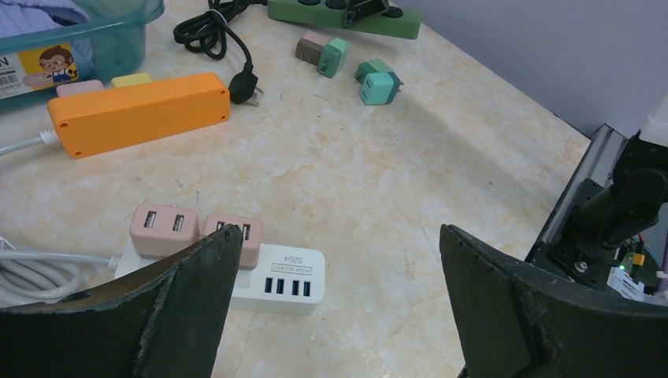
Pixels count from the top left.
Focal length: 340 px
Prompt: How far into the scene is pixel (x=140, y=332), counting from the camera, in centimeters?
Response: 7 centimeters

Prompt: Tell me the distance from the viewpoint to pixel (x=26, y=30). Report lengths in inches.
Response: 13 inches

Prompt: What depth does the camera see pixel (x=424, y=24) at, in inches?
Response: 28 inches

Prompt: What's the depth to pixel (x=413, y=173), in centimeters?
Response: 43 centimeters

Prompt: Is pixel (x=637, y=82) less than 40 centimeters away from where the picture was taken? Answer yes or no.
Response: no

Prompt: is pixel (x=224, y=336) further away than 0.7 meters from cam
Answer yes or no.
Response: no

